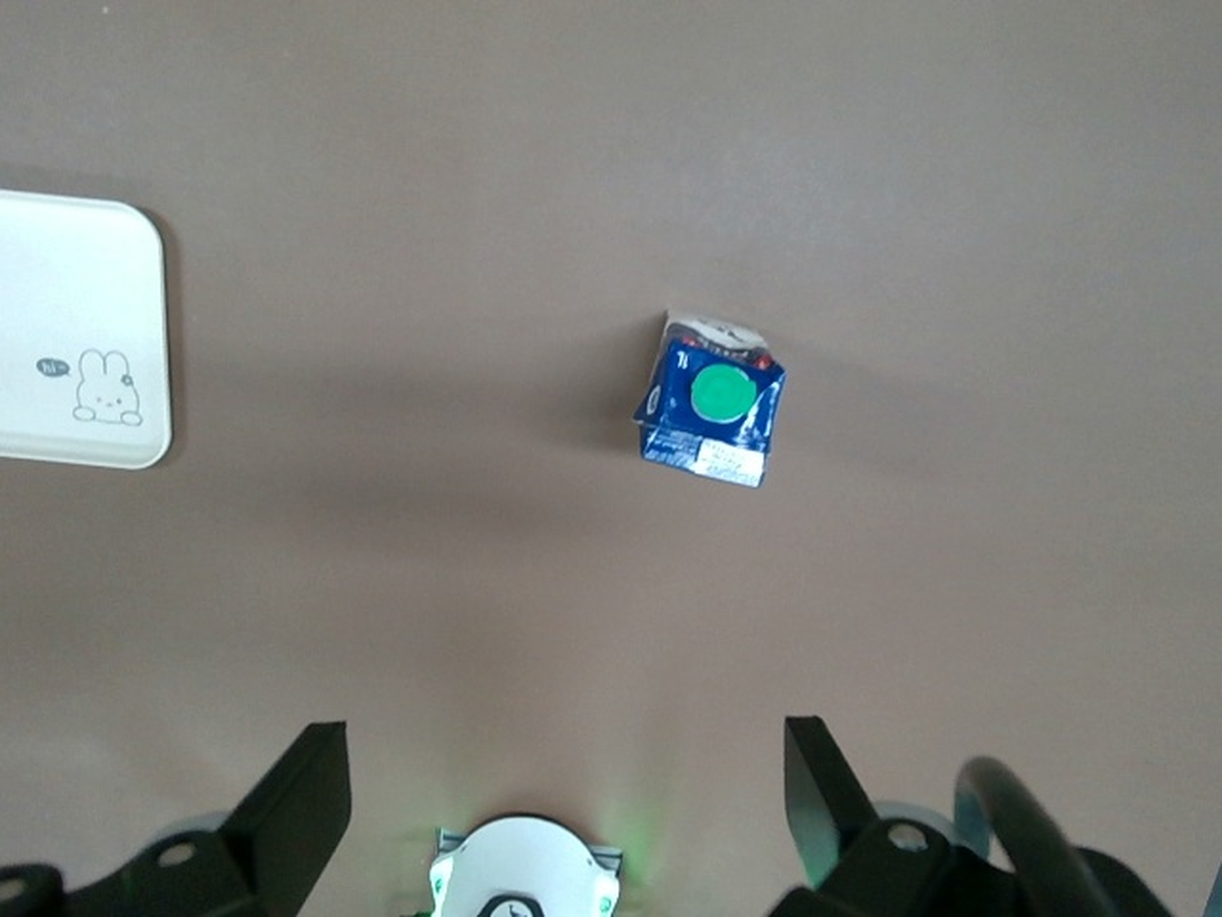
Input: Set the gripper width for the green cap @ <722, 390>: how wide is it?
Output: 3.4 centimetres
